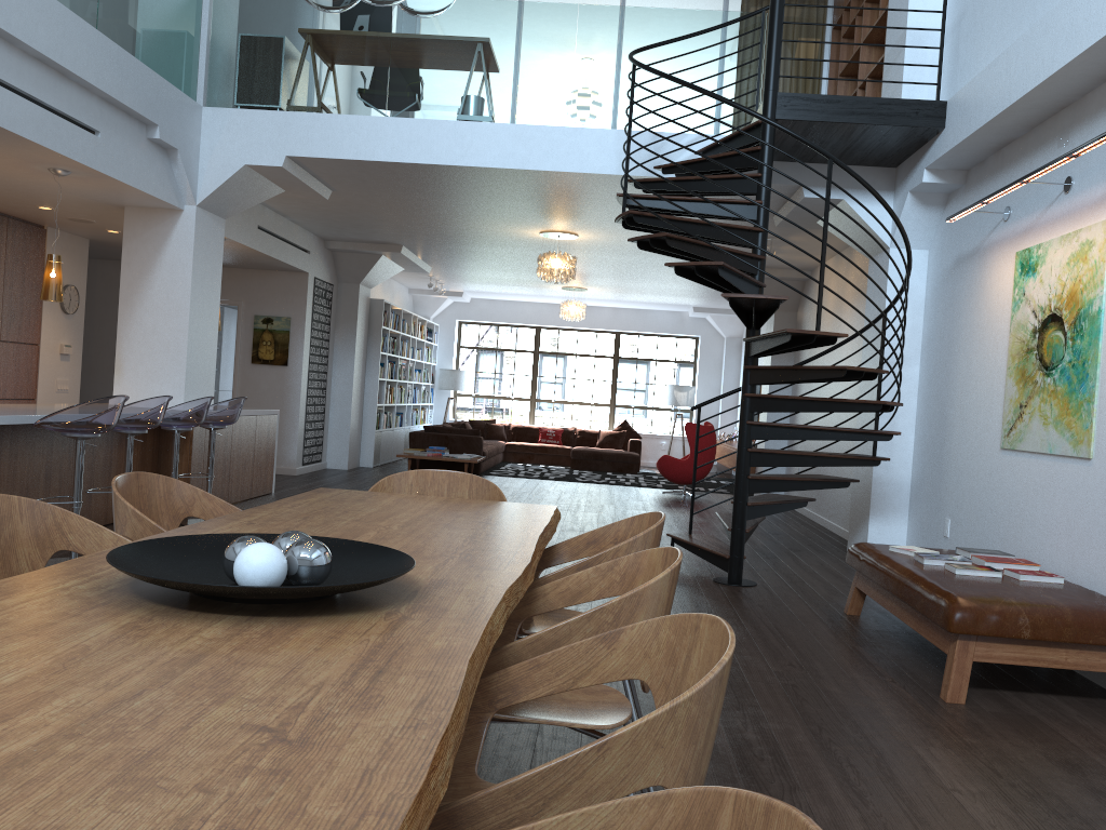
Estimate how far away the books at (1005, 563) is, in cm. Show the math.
Endpoints: (971, 560), (1039, 566)
Physical span ≈ 36.3 cm
Span in the image = √((1039 - 971)² + (566 - 560)²) = 68 px
Focal length ≈ 960 px
Depth = focal length · physical span / span in the image = 960 · 36.3 / 68 = 512.5 cm
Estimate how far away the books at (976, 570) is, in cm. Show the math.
Endpoints: (944, 567), (1002, 572)
Physical span ≈ 28.9 cm
Span in the image = √((1002 - 944)² + (572 - 567)²) = 58 px
Depth = focal length · physical span / span in the image = 960 · 28.9 / 58 = 478.3 cm
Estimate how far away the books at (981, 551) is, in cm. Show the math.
Endpoints: (955, 551), (1014, 555)
Physical span ≈ 33.6 cm
Span in the image = √((1014 - 955)² + (555 - 551)²) = 59 px
Depth = focal length · physical span / span in the image = 960 · 33.6 / 59 = 546.7 cm
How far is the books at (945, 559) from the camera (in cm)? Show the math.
Endpoints: (914, 559), (970, 559)
Physical span ≈ 29.1 cm
Span in the image = 970 - 914 = 56 px
Depth = focal length · physical span / span in the image = 960 · 29.1 / 56 = 498.9 cm
